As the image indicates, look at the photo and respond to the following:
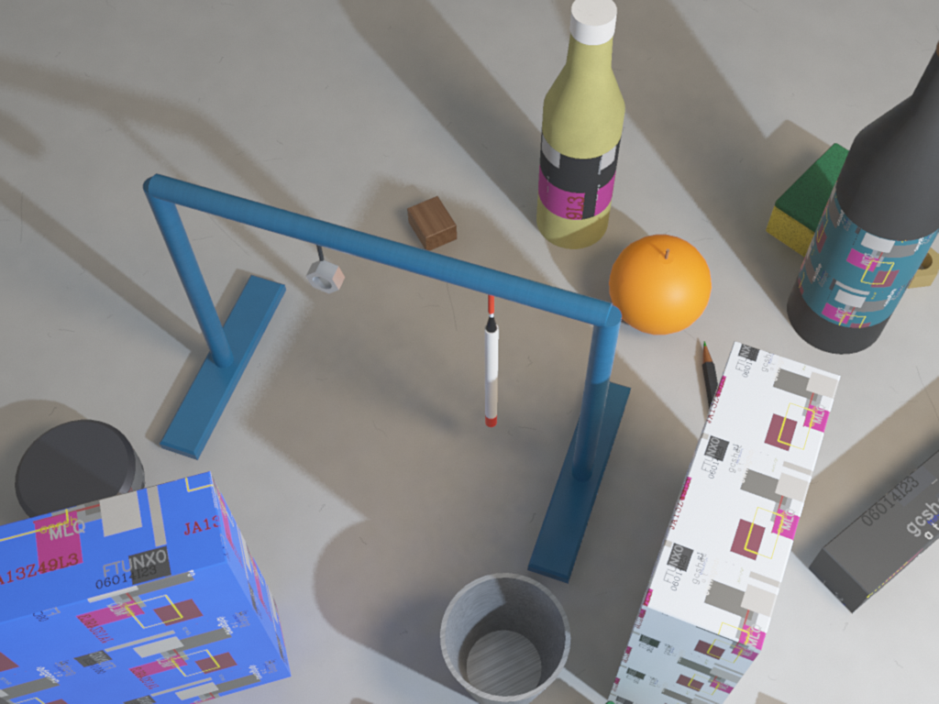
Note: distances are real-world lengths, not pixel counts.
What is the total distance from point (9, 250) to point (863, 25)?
788 mm

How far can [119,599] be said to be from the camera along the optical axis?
1.922ft

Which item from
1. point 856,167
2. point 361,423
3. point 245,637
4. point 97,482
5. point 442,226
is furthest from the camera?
point 442,226

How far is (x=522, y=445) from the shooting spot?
0.86 m

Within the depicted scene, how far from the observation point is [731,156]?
1.00m

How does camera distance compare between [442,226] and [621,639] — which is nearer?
[621,639]

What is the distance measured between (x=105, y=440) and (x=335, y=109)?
37.3 centimetres

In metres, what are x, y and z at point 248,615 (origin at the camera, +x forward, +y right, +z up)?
(0.656, -0.125, -0.150)

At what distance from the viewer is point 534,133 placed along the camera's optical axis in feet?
3.32

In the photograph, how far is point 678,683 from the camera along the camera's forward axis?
674 mm

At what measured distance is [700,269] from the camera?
860 millimetres

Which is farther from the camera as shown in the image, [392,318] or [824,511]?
[392,318]

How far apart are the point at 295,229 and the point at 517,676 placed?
0.33 metres

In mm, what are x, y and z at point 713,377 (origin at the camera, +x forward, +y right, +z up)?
(876, 186, -19)

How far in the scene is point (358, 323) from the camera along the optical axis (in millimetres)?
916

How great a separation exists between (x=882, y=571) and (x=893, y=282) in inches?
7.93

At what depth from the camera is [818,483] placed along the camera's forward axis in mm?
841
